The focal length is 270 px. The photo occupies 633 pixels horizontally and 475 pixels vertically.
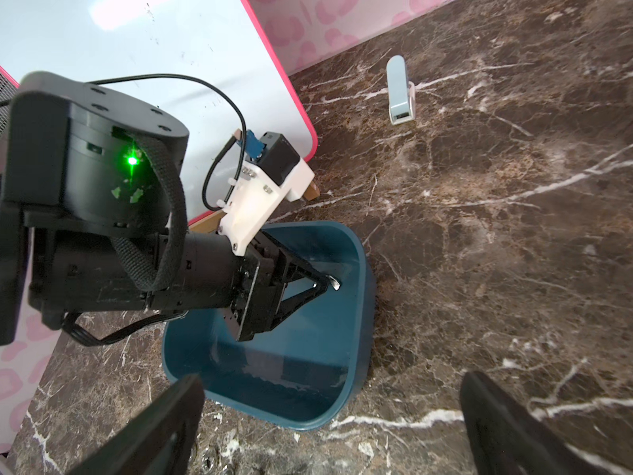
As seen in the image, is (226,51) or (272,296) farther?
(226,51)

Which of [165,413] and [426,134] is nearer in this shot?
[165,413]

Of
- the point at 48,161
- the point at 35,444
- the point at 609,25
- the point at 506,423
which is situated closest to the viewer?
the point at 506,423

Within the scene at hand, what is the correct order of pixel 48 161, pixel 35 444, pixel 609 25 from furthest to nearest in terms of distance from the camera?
pixel 35 444, pixel 609 25, pixel 48 161

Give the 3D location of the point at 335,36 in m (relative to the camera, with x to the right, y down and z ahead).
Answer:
(0.036, -0.338, 0.479)

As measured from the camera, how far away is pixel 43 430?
491mm

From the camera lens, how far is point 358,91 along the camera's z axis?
0.402 meters

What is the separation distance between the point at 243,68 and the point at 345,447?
0.356 meters

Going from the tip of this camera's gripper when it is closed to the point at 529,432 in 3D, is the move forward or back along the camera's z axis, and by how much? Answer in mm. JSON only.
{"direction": "back", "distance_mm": 34}

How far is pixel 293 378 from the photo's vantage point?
0.929 feet

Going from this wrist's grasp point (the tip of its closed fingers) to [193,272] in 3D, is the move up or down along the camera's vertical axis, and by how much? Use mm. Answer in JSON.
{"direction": "up", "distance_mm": 28}

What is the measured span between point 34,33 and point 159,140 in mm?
288

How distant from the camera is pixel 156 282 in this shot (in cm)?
16.6

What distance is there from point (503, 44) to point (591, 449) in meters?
0.374

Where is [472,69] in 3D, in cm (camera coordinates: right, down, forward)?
(19.0, -19.1, 31.6)

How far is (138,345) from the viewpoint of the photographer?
44.5cm

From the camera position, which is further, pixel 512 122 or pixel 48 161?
pixel 512 122

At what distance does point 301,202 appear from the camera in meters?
0.377

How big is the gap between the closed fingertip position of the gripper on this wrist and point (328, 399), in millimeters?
187

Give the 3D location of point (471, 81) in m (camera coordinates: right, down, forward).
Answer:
(0.186, -0.173, 0.311)

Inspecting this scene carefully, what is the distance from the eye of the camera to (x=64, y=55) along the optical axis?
29.0 centimetres

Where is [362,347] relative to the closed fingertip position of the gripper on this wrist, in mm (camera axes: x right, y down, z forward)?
(33, 31, 115)

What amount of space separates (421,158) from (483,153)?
0.205 feet

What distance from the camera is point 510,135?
265 mm

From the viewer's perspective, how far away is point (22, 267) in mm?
134

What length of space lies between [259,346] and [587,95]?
417 mm

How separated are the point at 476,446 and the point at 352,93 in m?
0.424
